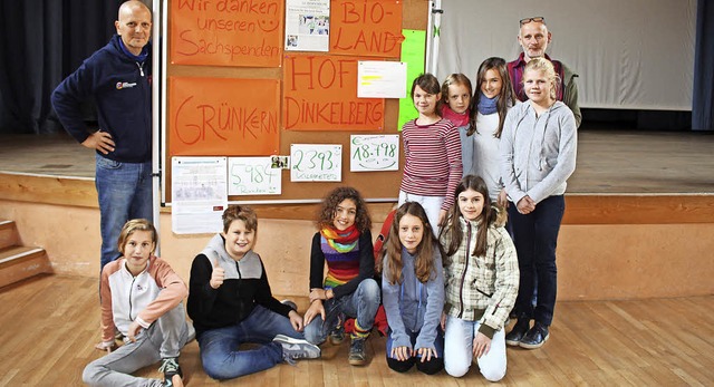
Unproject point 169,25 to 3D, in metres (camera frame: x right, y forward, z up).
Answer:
(-0.76, 3.01, 0.68)

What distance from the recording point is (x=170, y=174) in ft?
10.3

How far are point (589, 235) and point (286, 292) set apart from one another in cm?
157

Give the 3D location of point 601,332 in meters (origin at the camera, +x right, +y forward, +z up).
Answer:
(1.12, 3.41, -0.64)

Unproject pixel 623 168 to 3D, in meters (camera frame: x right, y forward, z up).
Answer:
(1.84, 5.18, 0.17)

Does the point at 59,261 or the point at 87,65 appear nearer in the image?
the point at 87,65

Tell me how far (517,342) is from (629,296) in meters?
1.07

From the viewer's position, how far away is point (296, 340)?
3016mm

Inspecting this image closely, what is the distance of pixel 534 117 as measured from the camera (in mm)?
3000

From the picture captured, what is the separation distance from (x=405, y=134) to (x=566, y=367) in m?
1.15

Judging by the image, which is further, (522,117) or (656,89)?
(656,89)

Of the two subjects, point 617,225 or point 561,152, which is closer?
point 561,152

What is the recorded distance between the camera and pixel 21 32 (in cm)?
632

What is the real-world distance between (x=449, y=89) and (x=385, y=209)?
814 mm

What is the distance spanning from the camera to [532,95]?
2.96 m

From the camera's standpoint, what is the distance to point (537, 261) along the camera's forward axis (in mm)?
3135

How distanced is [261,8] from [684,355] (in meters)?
2.29

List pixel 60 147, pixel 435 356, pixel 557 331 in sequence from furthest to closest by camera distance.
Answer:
1. pixel 60 147
2. pixel 557 331
3. pixel 435 356

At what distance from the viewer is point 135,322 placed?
8.91 feet

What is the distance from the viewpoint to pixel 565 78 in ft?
10.3

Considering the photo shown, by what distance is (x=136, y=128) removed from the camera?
10.2 ft

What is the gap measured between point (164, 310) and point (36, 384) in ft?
1.69

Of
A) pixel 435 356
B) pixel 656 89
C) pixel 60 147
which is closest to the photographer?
pixel 435 356
